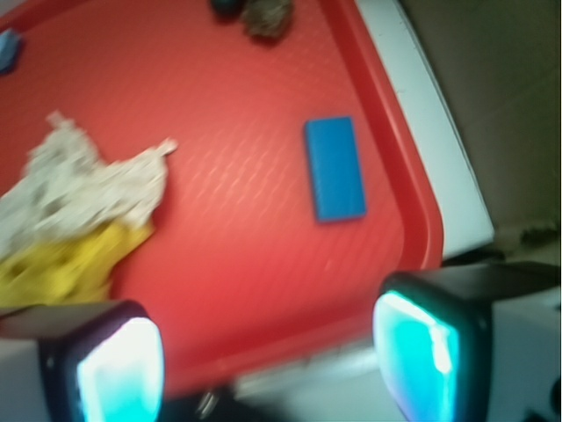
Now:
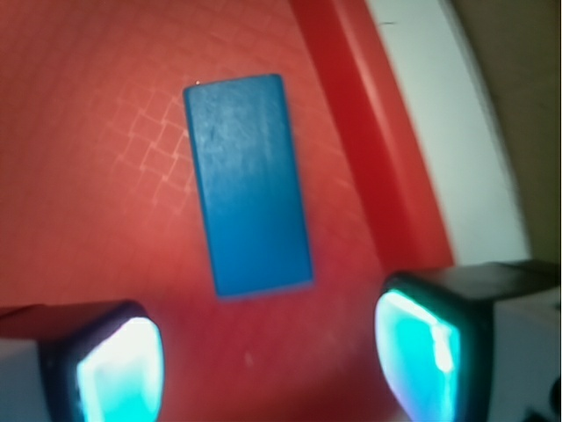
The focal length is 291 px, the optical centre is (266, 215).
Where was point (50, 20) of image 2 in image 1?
[214, 82]
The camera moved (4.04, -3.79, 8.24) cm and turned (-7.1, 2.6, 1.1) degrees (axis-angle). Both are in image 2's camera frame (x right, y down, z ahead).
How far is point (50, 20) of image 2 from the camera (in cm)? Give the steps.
Match in image 1: (214, 82)
Lens distortion: too large to triangulate
Estimated depth ~ 10.7 cm
